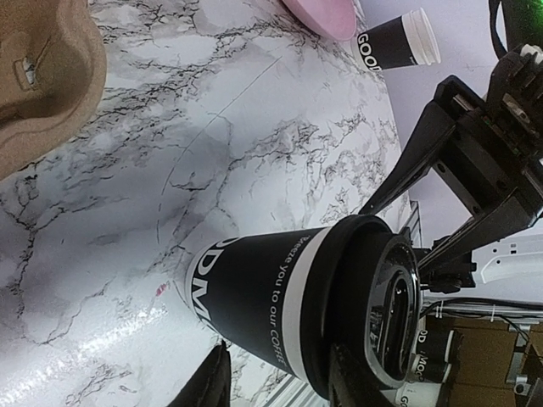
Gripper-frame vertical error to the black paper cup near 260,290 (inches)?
up: 0.2 inches
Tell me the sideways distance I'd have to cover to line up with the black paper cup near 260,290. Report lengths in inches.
left: 0.3 inches
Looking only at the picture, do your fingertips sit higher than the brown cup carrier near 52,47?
no
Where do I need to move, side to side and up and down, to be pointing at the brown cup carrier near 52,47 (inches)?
left: 4.2 inches; up: 4.7 inches
